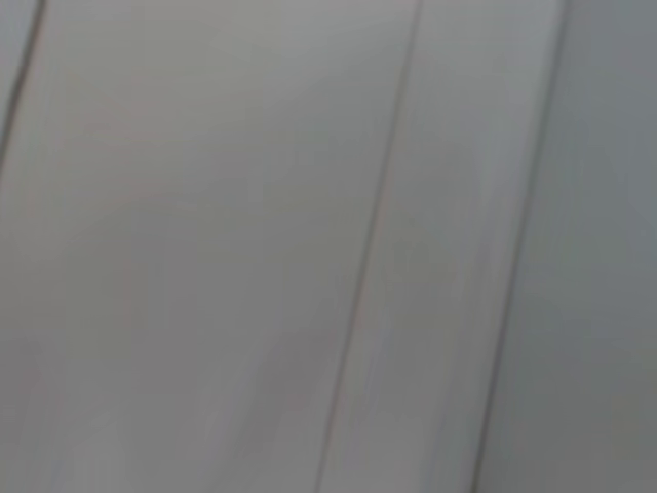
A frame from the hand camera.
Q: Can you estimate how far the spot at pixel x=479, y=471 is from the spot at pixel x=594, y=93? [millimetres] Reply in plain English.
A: The spot at pixel x=479, y=471 lies at a distance from the spot at pixel x=594, y=93 of about 580 millimetres.
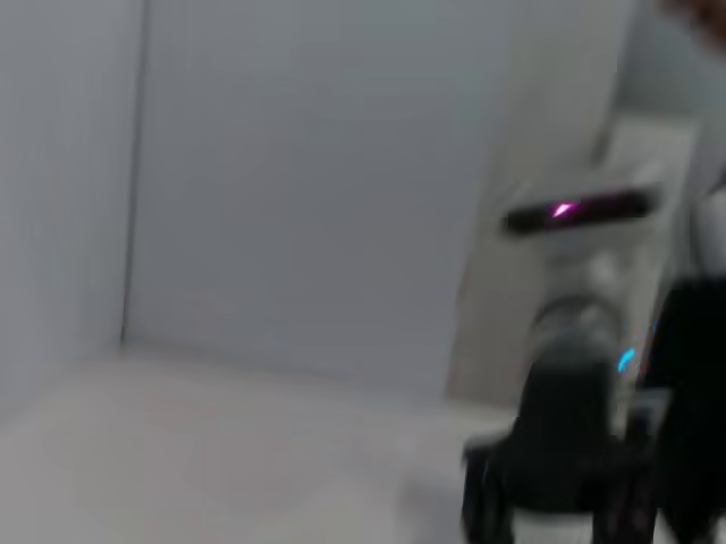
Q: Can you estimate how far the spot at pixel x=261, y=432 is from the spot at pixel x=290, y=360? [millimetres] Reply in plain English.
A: The spot at pixel x=261, y=432 lies at a distance from the spot at pixel x=290, y=360 of about 138 millimetres.
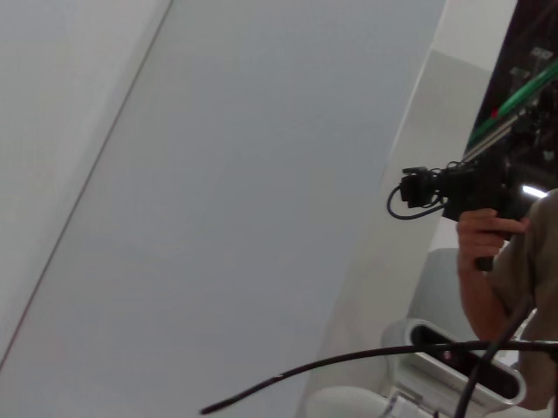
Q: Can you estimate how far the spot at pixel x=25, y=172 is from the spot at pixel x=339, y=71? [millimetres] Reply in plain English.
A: The spot at pixel x=25, y=172 lies at a distance from the spot at pixel x=339, y=71 of about 424 millimetres.
